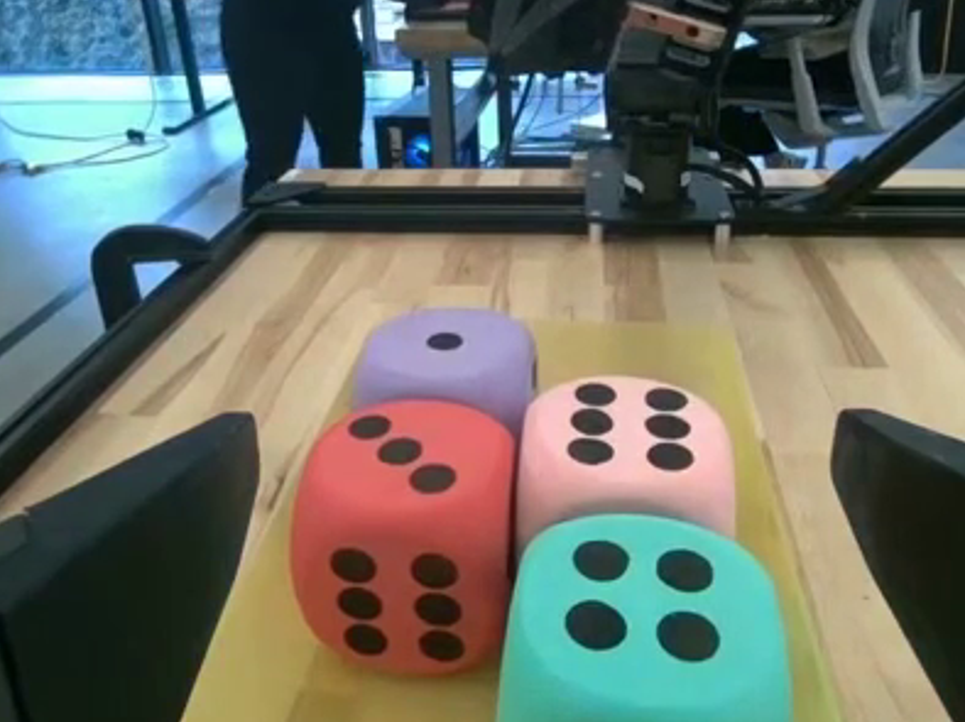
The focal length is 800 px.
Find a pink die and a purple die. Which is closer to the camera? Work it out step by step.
Pink die: pixel (623, 451), depth ≈ 29.7 cm
Purple die: pixel (449, 356), depth ≈ 36.5 cm
Comparison: 29.7 < 36.5
Closer to the camera: pink die
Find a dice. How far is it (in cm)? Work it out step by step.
Position in the image: (645, 654)
Endpoints: (508, 625), (782, 625)
Span in the image = 782 − 508 = 274 px
Actual span ≈ 7.7 cm
Depth = focal length × actual span / span in the image = 800 × 7.7 / 274 = 22.5 cm
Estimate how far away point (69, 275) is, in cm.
280.9
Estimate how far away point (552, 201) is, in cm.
74.8
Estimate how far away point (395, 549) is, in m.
0.273
